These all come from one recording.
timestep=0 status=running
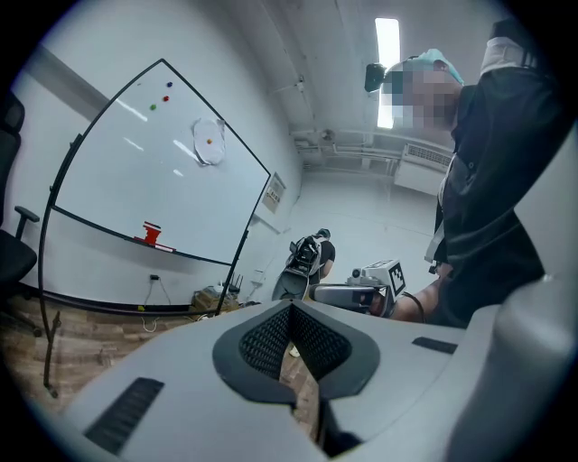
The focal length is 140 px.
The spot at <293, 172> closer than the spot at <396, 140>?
no
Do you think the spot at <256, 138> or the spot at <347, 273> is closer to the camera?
spot at <256, 138>
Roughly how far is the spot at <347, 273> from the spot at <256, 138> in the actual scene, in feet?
7.7
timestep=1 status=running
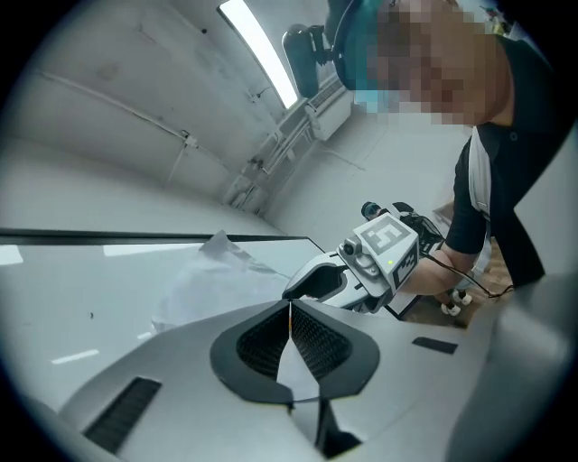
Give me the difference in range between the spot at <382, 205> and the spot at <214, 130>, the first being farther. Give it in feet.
2.3
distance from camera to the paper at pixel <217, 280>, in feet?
0.5
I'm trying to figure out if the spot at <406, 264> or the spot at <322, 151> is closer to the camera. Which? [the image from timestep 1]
spot at <406, 264>
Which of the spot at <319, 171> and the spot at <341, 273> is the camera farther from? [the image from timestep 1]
spot at <319, 171>
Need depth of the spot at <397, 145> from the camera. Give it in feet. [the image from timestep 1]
5.9
